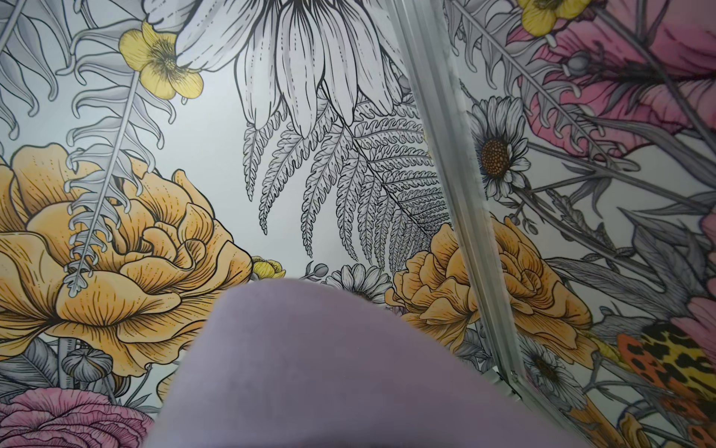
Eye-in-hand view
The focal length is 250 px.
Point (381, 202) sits 35 cm from the camera.
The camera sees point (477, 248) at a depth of 39 cm.
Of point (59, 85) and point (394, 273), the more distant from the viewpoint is point (394, 273).
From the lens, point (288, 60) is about 27 cm away.
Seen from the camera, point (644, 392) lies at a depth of 26 cm.
